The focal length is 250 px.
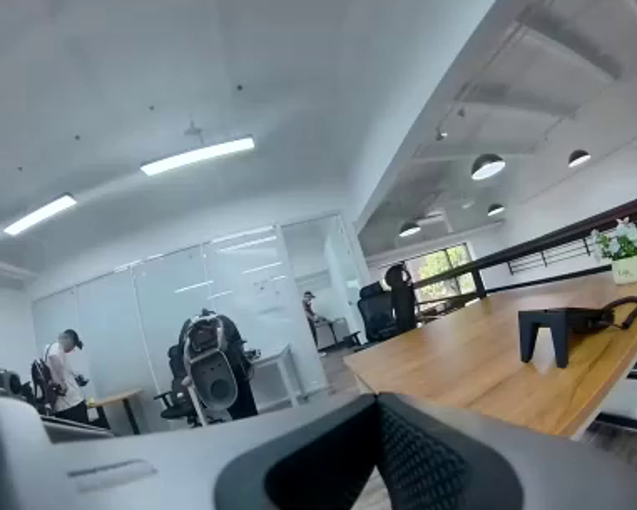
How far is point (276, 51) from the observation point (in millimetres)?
2378

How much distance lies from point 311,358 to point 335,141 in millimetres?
3239

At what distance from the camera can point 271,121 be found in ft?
11.016

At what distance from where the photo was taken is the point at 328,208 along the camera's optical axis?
383.4cm

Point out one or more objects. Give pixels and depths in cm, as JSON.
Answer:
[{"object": "telephone", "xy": [575, 325], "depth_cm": 30.2}]

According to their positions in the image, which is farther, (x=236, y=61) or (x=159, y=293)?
(x=159, y=293)

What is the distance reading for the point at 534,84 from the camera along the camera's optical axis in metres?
2.682

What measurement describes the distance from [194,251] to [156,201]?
41.55 inches

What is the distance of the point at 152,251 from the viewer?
11.795ft

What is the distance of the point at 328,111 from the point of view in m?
3.357

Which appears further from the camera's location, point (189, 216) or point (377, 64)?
point (189, 216)

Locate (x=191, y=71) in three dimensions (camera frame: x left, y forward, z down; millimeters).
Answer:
(1440, 2380, -1942)

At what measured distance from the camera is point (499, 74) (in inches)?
101.92

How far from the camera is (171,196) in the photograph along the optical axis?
3769 millimetres

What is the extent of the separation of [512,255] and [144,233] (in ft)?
14.702

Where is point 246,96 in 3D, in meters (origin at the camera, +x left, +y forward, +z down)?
(0.938, 2.885, -1.914)

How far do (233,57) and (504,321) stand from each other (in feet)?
10.684

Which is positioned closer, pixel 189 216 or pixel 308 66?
pixel 308 66
